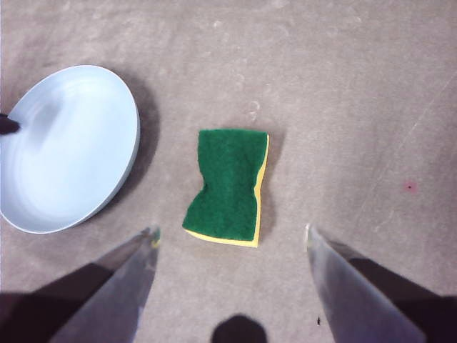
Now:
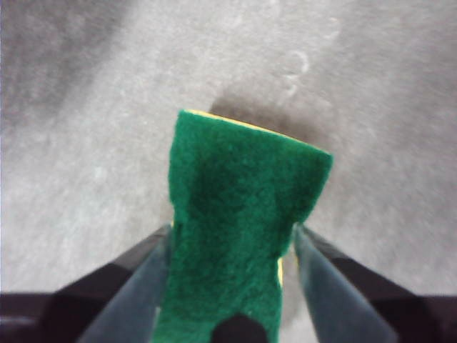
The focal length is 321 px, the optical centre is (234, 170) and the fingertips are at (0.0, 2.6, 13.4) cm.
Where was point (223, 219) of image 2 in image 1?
[222, 168]
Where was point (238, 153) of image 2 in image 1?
[224, 140]
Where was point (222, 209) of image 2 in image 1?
[221, 165]
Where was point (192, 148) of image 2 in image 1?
[206, 143]
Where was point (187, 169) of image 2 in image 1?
[205, 153]
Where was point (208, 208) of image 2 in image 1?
[215, 167]
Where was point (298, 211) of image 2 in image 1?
[256, 160]
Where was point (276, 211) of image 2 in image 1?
[246, 163]
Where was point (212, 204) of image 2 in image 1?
[217, 164]
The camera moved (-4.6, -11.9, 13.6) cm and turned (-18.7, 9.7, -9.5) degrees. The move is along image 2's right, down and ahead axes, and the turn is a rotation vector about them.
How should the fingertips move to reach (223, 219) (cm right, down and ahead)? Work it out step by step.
Same point in image 1: (222, 168)
Lens distortion: small
Corrected for the turn = (222, 168) rotated by (18.7, -9.7, 9.5) degrees = (174, 51)
Parallax in y = 51 - 219 = -168 px
Pixels from centre = 51 - 170 = -119 px
Depth = (focal length * move down - pixels from centre * move ahead) / parallax = (321 * (-11.9) - (-119) * 13.6) / (-168) = (-3819.9 - (-1618.4)) / (-168) = -2201.5 / (-168) = 13.1 cm
Right of the camera = (x - centre x) * depth / focal length = (223 - 234) * 13.1 / 321 = -0.4 cm
Down from the camera = (y - centre y) * depth / focal length = (219 - 170) * 13.1 / 321 = 2.0 cm
Offset = (right, down, depth) - fingertips = (-0.4, 2.0, 13.1) - (0.0, 2.6, 13.4) = (-0.4, -0.6, -0.3) cm
Between the fingers? yes
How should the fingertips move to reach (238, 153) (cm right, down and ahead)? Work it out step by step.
Same point in image 1: (224, 140)
Lens distortion: small
Corrected for the turn = (224, 140) rotated by (18.7, -9.7, 9.5) degrees = (180, 19)
Parallax in y = 19 - 153 = -134 px
Pixels from centre = 19 - 170 = -151 px
Depth = (focal length * move down - pixels from centre * move ahead) / parallax = (321 * (-11.9) - (-151) * 13.6) / (-134) = (-3819.9 - (-2053.6)) / (-134) = -1766.3 / (-134) = 13.2 cm
Right of the camera = (x - centre x) * depth / focal length = (238 - 234) * 13.2 / 321 = 0.2 cm
Down from the camera = (y - centre y) * depth / focal length = (153 - 170) * 13.2 / 321 = -0.7 cm
Offset = (right, down, depth) - fingertips = (0.2, -0.7, 13.2) - (0.0, 2.6, 13.4) = (0.2, -3.3, -0.2) cm
Between the fingers? no
